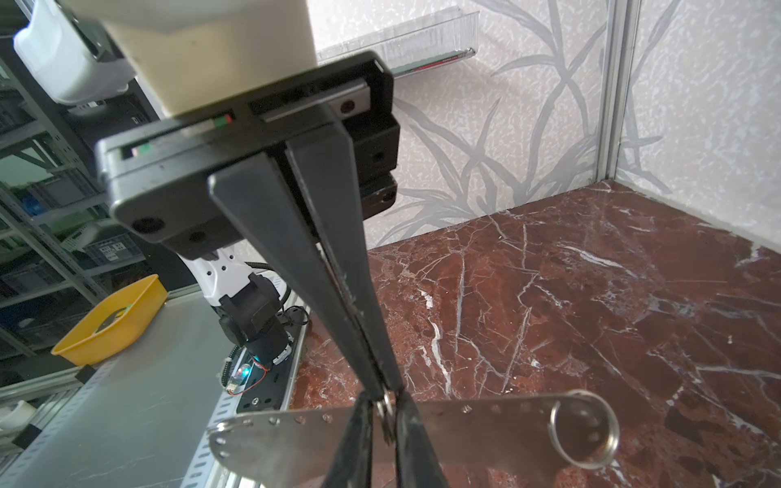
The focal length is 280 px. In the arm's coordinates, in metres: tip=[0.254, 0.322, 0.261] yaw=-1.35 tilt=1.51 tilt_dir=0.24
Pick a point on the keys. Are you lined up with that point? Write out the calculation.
Keys: at (486, 429)
Where the gripper would land if lowered straight down: (377, 403)
Error right in the image ~ 0.035 m
Error up in the image ~ 0.000 m
Image right, in the arm's axes = (cos(yaw), sin(yaw)) = (cos(-1.35), sin(-1.35)) = (0.219, -0.976)
Image up, in the arm's axes = (-sin(yaw), cos(yaw)) = (0.976, 0.219)
Move = error right * image right + error up * image up = 0.035 * (0.219, -0.976) + 0.000 * (0.976, 0.219) = (0.008, -0.034) m
New position = tip + move = (0.254, 0.322) + (0.008, -0.034) = (0.262, 0.288) m
Distance to move = sqrt(0.008**2 + (-0.034)**2) = 0.035 m
Lined up (within 0.02 m)? 0.035 >= 0.02, so no
